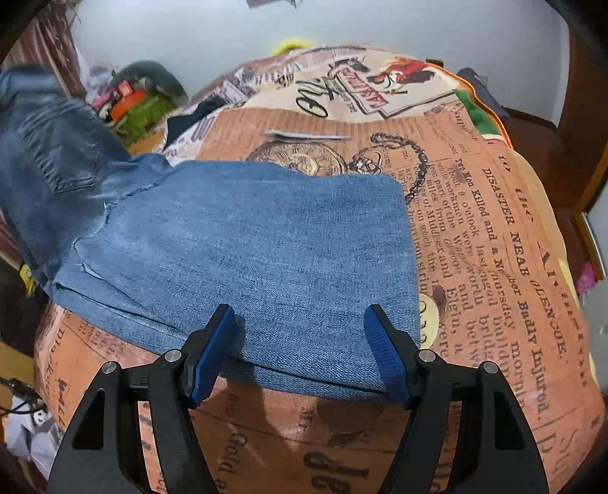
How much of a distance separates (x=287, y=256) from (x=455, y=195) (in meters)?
0.152

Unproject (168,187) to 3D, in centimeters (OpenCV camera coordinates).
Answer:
(-13.9, -7.0, 22.1)

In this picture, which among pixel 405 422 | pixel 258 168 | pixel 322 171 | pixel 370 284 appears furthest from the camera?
pixel 322 171

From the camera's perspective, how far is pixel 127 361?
0.342 feet

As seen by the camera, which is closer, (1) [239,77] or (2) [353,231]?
(2) [353,231]

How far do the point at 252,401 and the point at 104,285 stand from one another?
0.136 m

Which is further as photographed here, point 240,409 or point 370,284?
point 370,284

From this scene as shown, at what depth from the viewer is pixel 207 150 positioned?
31.3 centimetres

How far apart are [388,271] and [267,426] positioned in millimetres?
111

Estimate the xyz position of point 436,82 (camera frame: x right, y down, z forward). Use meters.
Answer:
(0.262, -0.320, 0.297)

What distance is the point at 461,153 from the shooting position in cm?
18.3

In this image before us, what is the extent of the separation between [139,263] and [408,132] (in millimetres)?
337

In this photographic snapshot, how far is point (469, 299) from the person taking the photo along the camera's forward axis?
0.358 ft

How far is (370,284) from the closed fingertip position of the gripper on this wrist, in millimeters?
45

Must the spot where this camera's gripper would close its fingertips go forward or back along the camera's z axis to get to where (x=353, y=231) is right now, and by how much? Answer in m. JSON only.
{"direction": "forward", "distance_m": 0.030}

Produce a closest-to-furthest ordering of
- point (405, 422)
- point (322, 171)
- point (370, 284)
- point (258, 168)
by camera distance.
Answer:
point (405, 422)
point (370, 284)
point (258, 168)
point (322, 171)

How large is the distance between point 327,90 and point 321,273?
399mm

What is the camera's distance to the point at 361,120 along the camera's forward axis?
1.071 ft

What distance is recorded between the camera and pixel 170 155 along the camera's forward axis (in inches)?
12.53

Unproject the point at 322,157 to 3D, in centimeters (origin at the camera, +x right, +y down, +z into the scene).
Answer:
(3.1, -11.9, 27.8)

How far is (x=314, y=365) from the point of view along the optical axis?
0.329 feet

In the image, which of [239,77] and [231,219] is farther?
[239,77]

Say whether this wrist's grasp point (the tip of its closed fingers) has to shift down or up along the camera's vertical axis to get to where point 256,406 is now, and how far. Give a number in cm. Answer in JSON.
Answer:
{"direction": "down", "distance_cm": 4.2}

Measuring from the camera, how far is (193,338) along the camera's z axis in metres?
0.082

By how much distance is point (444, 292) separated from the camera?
0.123 meters

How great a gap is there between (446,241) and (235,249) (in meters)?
0.154

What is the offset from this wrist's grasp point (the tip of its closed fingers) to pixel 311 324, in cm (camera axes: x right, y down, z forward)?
(0.7, 0.1, -1.1)
